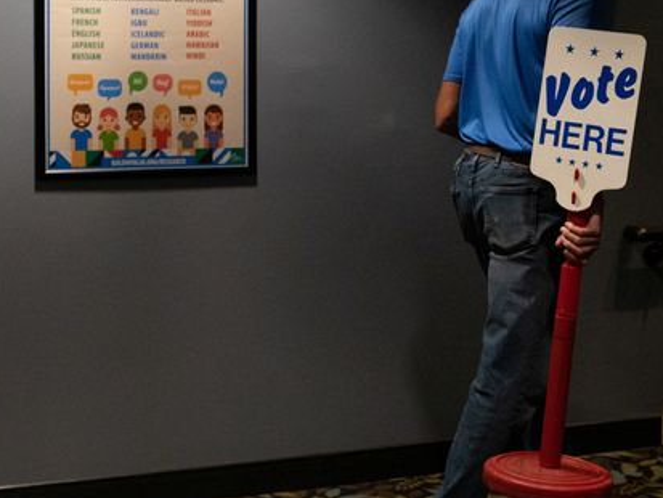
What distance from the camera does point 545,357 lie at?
339cm

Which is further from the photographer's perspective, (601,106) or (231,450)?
(231,450)

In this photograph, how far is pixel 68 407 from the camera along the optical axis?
3.74 m

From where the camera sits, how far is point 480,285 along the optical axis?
13.8ft

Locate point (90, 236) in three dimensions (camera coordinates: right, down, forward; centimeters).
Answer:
(-66, -3, 371)

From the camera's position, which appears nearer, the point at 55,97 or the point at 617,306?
the point at 55,97

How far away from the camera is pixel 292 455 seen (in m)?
4.03

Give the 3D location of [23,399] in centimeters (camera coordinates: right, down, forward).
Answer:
(-84, 41, 368)

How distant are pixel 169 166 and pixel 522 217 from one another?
1.02 metres

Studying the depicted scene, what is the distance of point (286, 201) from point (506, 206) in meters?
0.81

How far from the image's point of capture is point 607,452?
4.47 m

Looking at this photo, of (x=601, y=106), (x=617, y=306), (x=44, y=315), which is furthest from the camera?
(x=617, y=306)

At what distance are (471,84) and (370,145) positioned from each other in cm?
63

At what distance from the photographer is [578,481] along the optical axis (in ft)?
10.4

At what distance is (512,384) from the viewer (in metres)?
3.34

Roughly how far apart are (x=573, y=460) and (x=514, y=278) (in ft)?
1.46

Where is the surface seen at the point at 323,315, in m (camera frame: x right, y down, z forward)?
(-0.02, 0.19, 4.02)

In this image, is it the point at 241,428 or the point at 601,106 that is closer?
the point at 601,106

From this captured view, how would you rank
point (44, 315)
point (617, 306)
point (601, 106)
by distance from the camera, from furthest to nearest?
point (617, 306) > point (44, 315) > point (601, 106)

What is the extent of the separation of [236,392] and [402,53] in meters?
1.10

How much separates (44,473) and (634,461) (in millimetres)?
1846

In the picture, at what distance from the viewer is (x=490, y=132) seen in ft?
11.0

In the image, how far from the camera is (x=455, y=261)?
13.6 feet
